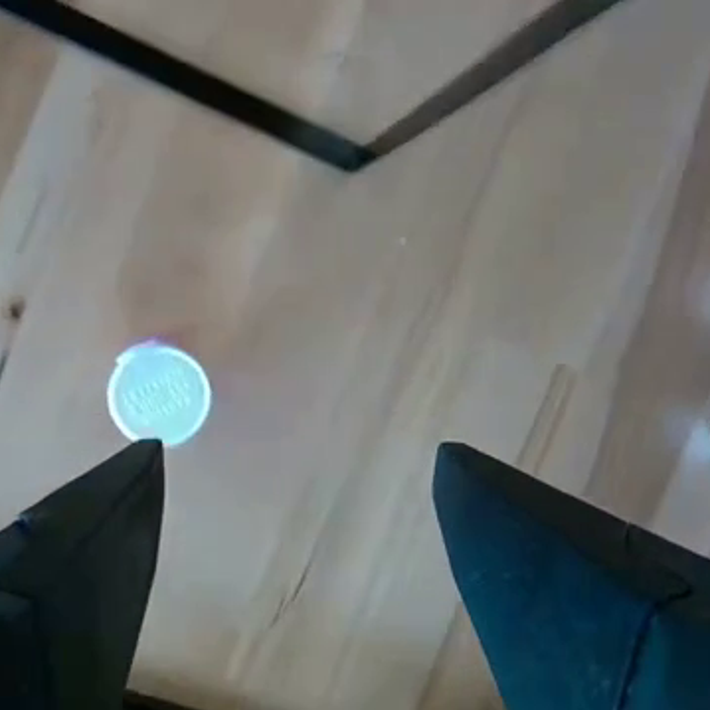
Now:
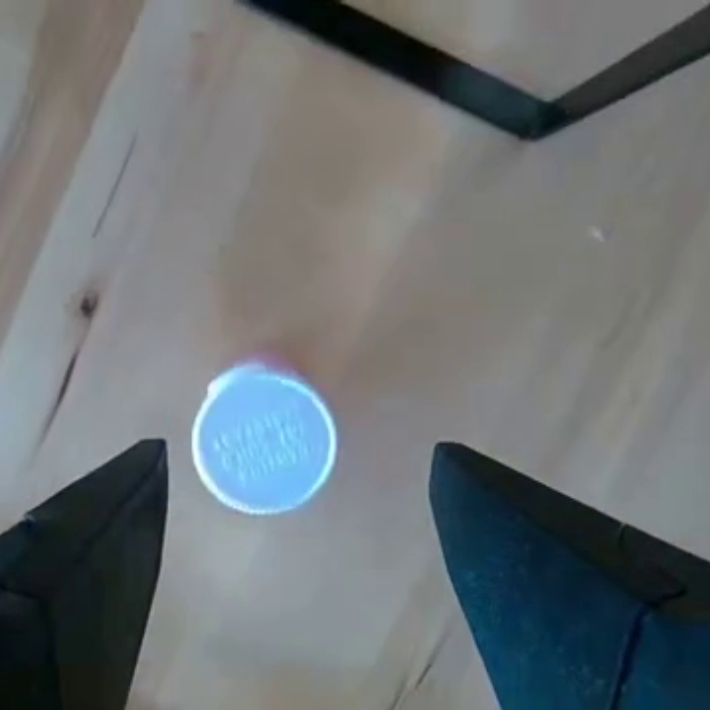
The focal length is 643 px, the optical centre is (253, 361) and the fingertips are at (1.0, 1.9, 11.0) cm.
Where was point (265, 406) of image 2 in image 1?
[159, 369]
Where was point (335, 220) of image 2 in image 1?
[209, 236]
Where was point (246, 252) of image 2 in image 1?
[141, 262]
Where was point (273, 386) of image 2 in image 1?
[165, 356]
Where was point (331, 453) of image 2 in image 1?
[206, 402]
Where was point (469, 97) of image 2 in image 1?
[307, 142]
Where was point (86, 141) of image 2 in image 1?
[8, 178]
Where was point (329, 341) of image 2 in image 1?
[207, 328]
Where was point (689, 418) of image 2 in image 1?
[475, 379]
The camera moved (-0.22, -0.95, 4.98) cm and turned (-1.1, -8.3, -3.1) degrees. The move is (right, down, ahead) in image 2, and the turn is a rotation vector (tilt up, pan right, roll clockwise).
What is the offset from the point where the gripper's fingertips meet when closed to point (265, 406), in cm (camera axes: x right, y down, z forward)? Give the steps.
In image 1: (159, 369)
Lens distortion: small
Corrected for the turn = (159, 369) rotated by (1.1, 8.3, 3.1) degrees = (253, 354)
Disparity in y = 354 - 406 = -52 px
Pixels from centre = 354 - 361 = -7 px
Depth = (focal length × move down - pixels from centre × move ahead) / disparity = (643 × (-0.95) - (-7) × 4.98) / (-52) = (-610.85 - (-34.86)) / (-52) = -575.99 / (-52) = 11.1 cm
Right of the camera = (x - centre x) × depth / focal length = (265 - 253) × 11.1 / 643 = 0.2 cm
Down from the camera = (y - centre y) × depth / focal length = (406 - 361) × 11.1 / 643 = 0.8 cm
From the fingertips = (right, down, depth) - fingertips = (0.2, 0.8, 11.1) - (1.0, 1.9, 11.0) = (-0.8, -1.1, 0.1) cm
Would the fingertips close on that exact spot? maybe
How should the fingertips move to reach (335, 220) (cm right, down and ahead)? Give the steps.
In image 1: (209, 236)
Lens distortion: small
Corrected for the turn = (209, 236) rotated by (1.1, 8.3, 3.1) degrees = (309, 223)
Disparity in x = 309 - 335 = -26 px
Pixels from centre = 309 - 253 = 56 px
Depth = (focal length × move right - pixels from centre × move ahead) / disparity = (643 × (-0.22) - 56 × 4.98) / (-26) = (-141.46 - 278.88) / (-26) = -420.34 / (-26) = 16.2 cm
Right of the camera = (x - centre x) × depth / focal length = (335 - 253) × 16.2 / 643 = 2.1 cm
Down from the camera = (y - centre y) × depth / focal length = (220 - 361) × 16.2 / 643 = -3.6 cm
From the fingertips = (right, down, depth) - fingertips = (2.1, -3.6, 16.2) - (1.0, 1.9, 11.0) = (1.1, -5.5, 5.2) cm
Would the fingertips close on that exact spot? no
